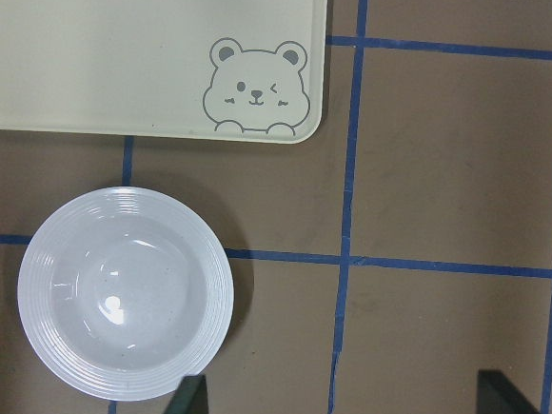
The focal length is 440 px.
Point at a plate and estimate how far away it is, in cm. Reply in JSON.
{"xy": [126, 288], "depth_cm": 48.1}
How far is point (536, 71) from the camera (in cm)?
48.5
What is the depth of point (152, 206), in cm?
45.6
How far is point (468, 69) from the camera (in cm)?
48.5
